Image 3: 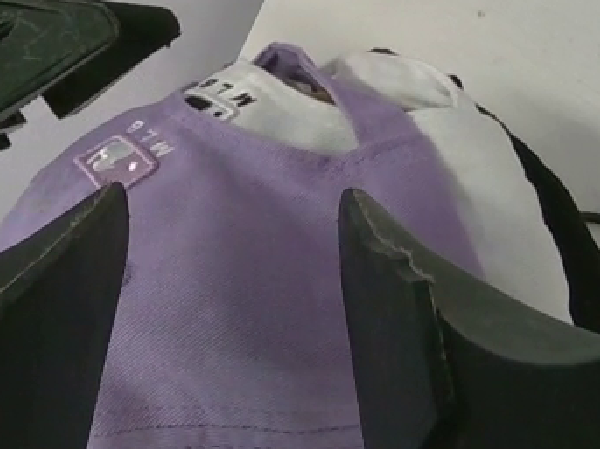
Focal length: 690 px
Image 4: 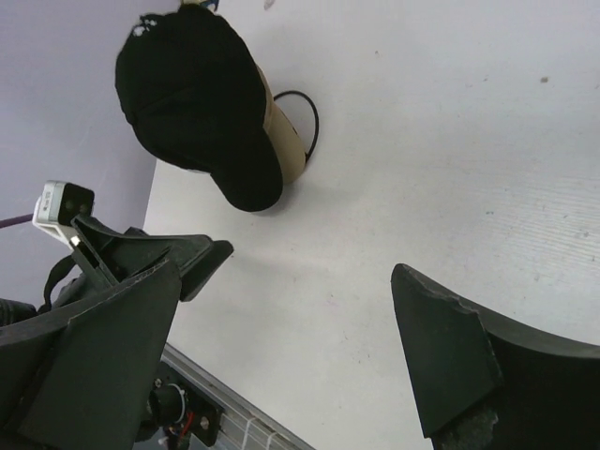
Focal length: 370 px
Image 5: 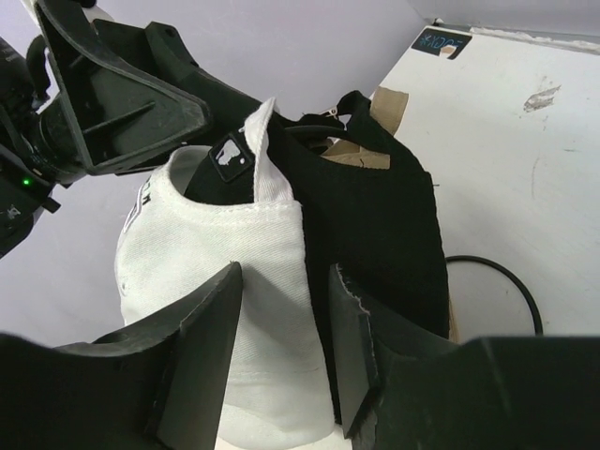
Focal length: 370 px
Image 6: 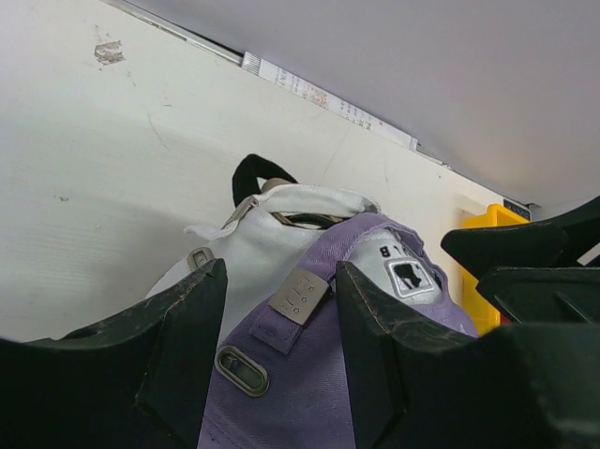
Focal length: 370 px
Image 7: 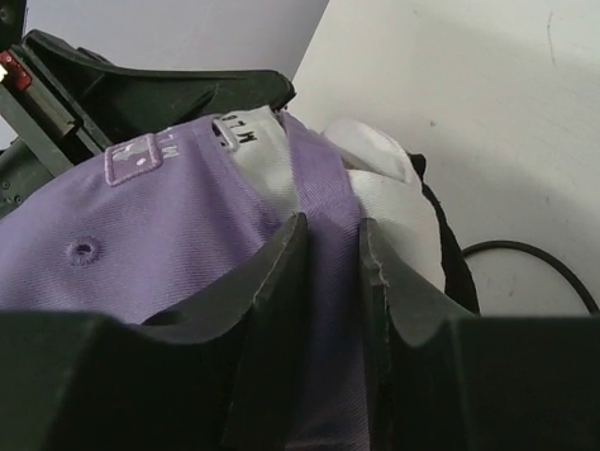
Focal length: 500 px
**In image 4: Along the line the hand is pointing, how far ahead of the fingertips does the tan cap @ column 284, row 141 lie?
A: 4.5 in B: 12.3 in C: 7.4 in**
B

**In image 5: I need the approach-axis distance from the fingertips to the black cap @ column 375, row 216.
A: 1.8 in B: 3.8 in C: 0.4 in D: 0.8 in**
D

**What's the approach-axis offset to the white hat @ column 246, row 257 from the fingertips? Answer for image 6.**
0.6 in.

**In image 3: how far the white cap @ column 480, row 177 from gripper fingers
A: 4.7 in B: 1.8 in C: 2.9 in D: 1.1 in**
C

